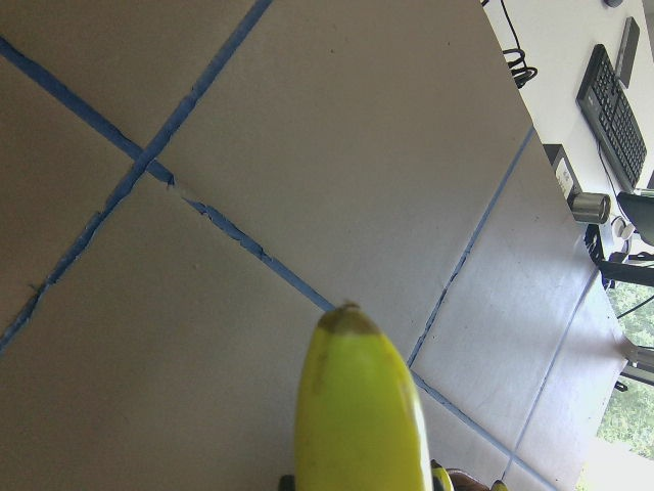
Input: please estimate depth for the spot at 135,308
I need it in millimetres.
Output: 349
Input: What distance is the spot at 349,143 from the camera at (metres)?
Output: 0.460
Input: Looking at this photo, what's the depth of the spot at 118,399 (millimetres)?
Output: 352
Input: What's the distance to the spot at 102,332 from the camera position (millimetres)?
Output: 336
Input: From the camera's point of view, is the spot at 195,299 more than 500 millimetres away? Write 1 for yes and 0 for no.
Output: 0
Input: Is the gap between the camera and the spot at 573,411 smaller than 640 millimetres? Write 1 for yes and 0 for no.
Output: 0
